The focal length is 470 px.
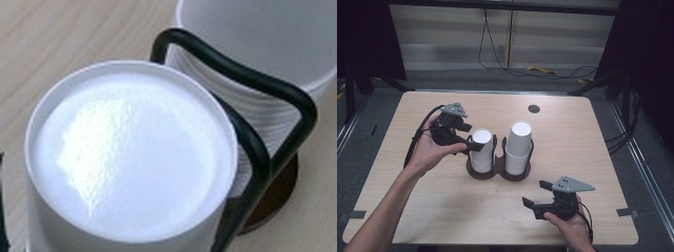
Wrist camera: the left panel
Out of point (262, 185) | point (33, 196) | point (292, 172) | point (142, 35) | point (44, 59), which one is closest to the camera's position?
point (33, 196)

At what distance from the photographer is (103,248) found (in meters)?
0.109

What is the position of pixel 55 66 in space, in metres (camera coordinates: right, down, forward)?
(-0.078, -0.041, 0.321)

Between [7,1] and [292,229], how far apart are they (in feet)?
0.842

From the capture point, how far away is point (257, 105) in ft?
0.644

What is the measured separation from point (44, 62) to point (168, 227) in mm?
239

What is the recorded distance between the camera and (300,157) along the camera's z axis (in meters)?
0.311

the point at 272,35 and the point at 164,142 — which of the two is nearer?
the point at 164,142

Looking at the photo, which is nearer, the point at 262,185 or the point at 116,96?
the point at 116,96

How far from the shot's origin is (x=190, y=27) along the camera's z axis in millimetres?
196

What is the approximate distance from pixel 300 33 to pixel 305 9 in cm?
1.0

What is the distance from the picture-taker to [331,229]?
286mm

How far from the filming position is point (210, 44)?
18.7 cm

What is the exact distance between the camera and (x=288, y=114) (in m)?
0.205

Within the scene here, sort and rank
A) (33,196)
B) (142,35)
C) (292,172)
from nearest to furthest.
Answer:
(33,196) → (292,172) → (142,35)

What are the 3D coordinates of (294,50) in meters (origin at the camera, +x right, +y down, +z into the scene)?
(0.045, -0.027, 0.176)

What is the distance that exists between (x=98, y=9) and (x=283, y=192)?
0.627 feet

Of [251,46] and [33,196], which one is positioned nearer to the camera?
[33,196]

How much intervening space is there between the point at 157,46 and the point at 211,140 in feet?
0.251

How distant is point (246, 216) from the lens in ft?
0.604

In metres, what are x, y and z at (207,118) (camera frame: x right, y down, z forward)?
(0.010, -0.002, 0.130)

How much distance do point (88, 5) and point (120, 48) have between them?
49 mm

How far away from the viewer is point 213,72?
192 mm
